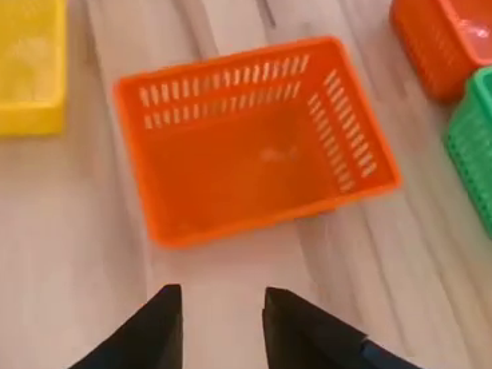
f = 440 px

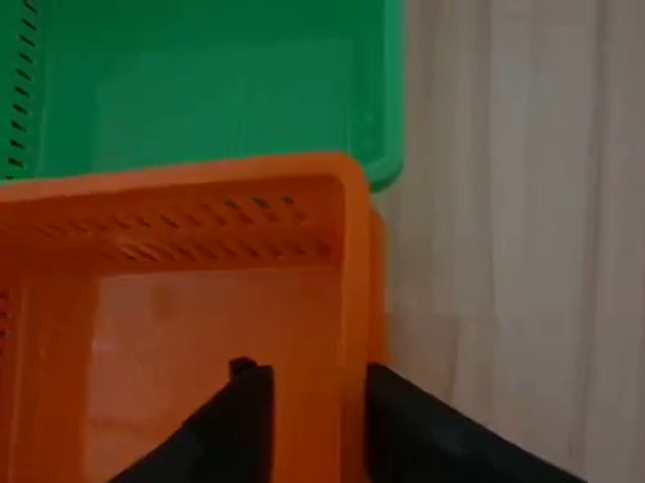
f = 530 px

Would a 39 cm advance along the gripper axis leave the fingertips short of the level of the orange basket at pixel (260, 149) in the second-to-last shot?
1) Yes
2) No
2
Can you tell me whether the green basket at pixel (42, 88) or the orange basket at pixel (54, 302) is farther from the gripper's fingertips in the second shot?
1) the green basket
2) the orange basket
1
